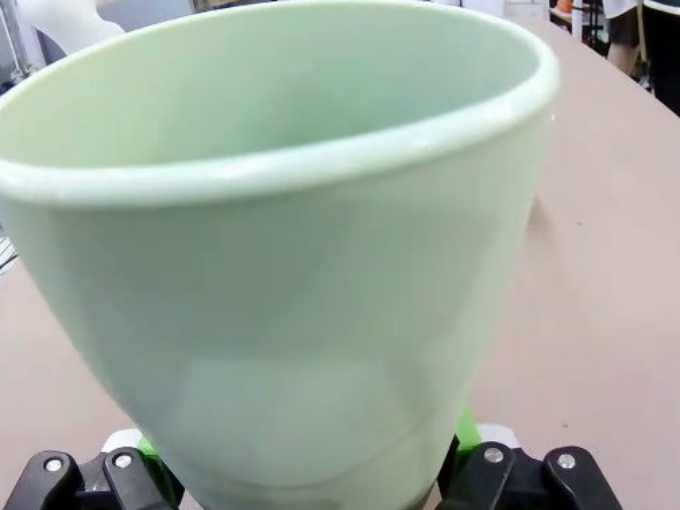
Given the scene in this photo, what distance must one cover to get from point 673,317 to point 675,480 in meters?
0.094

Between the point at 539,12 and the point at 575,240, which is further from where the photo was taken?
the point at 539,12

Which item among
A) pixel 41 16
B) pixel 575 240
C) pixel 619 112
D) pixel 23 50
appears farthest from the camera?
pixel 23 50

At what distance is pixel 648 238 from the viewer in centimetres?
26.1

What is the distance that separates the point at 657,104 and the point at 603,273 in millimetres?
301

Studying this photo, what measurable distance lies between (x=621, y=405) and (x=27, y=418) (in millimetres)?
283

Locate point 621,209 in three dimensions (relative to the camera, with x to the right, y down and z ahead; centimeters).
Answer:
(18.6, -2.9, 28.7)

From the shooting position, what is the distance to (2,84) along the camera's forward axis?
8.921 ft

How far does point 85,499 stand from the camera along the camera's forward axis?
0.086 meters

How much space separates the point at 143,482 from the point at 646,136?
1.447 ft

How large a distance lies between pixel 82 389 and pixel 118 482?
0.164m

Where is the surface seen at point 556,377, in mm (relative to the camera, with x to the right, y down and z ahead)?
(96, 54, 198)

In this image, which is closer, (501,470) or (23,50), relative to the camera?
(501,470)

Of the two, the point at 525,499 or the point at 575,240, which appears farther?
the point at 575,240

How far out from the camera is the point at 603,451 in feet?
0.539

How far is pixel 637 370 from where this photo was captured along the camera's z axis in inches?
7.51

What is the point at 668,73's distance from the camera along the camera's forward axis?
4.696ft

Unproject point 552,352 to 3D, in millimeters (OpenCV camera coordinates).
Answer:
(98, 45, 209)

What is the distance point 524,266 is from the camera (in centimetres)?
25.9

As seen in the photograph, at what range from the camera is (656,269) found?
239 mm

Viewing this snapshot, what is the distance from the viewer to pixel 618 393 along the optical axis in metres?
0.184

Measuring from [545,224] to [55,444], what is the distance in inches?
11.72

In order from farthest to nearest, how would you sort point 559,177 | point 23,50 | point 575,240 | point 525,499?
1. point 23,50
2. point 559,177
3. point 575,240
4. point 525,499
